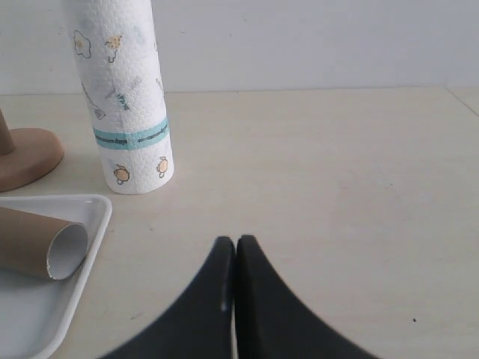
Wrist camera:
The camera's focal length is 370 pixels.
Q1. How far sideways must you move the gripper to be aligned with the brown cardboard tube at pixel column 40, row 246?
(A) right: 6.3 inches
(B) left: 6.3 inches
A1. (B)

Q2. Quick one: fingertip distance to the roll at pixel column 112, row 31?
(A) 18.2 inches
(B) 11.2 inches
A2. (B)

Q3. Tell me how much farther the gripper must advance to line up with the brown cardboard tube at pixel column 40, row 246.
(A) 6.4 inches
(B) 3.6 inches
A3. (A)

